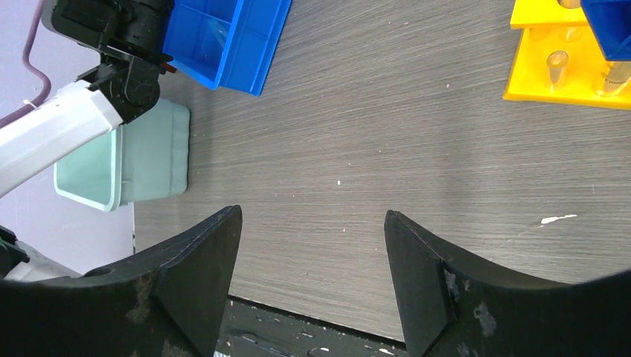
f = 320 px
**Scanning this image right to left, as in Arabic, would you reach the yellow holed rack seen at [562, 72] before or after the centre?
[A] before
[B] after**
A

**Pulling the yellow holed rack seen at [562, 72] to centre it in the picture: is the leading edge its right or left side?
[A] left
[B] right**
A

